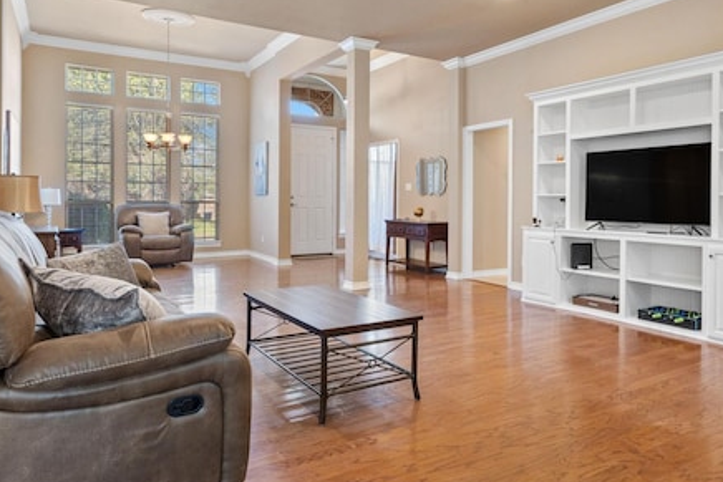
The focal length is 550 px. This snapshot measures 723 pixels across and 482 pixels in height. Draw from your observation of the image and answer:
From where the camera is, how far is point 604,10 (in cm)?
511

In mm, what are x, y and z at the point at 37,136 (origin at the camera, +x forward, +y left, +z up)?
(8455, 4770, 1573)

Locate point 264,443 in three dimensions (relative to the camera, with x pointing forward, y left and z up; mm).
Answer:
(2588, 426, -902)

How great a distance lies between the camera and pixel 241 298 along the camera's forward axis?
592 cm

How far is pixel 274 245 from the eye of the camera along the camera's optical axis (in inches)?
353

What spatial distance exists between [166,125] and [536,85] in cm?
613

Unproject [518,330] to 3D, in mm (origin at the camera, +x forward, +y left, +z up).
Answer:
(4529, -1313, -741)

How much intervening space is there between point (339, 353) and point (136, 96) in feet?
23.0

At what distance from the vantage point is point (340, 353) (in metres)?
3.86

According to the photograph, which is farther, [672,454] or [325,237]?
[325,237]

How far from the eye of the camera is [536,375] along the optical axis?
3401 millimetres

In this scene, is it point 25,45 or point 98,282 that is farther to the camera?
point 25,45

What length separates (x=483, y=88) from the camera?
685 centimetres

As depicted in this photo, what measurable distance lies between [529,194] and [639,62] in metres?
1.90

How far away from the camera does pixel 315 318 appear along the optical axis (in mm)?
3027

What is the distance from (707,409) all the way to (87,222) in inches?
341

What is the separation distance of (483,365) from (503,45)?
4.36 meters

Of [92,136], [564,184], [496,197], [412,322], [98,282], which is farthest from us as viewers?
[92,136]

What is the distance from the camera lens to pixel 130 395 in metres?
1.89

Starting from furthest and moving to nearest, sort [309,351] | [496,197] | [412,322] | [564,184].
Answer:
[496,197] → [564,184] → [309,351] → [412,322]

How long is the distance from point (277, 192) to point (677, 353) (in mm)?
6332

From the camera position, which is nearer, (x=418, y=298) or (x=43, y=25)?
(x=418, y=298)

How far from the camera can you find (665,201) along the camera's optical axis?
4541 mm
